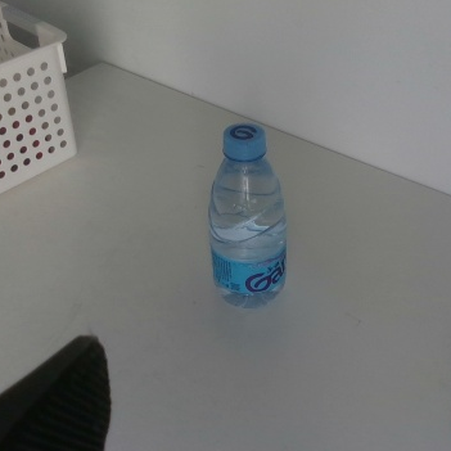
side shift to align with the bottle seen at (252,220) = Left by 11 mm
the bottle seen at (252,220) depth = 441 mm
